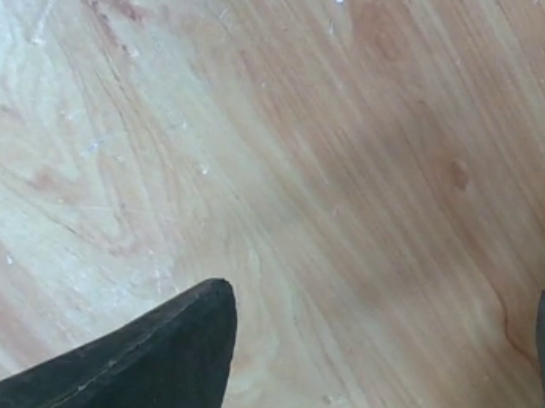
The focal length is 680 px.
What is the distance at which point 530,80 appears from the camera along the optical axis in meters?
0.20

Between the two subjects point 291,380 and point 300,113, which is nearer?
point 300,113

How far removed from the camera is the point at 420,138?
0.20 meters

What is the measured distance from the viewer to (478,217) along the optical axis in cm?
20.8

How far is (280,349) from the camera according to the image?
0.22m

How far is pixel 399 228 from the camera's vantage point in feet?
0.69

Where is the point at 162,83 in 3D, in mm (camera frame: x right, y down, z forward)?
(-29, -33, 198)

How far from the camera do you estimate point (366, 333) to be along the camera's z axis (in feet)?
0.71

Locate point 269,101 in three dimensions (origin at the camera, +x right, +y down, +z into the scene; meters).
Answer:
(0.000, -0.030, 0.199)

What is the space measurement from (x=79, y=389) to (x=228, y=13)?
127 mm

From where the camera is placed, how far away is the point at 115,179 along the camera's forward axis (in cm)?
20.5

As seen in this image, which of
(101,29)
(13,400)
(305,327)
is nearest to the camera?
(13,400)

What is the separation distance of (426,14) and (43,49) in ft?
0.35

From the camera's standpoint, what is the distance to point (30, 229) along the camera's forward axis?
0.21 m

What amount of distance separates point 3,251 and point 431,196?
12.5 centimetres

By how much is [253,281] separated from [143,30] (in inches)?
3.10

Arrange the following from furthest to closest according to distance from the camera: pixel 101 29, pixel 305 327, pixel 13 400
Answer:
pixel 305 327 > pixel 101 29 > pixel 13 400

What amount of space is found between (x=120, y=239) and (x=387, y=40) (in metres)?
0.10

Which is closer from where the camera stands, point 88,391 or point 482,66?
point 88,391

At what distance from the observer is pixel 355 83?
19.8 cm

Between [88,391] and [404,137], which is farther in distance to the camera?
[404,137]

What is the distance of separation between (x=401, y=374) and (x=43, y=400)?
0.502 ft

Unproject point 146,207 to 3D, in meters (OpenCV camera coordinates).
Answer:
(-0.035, 0.001, 0.207)
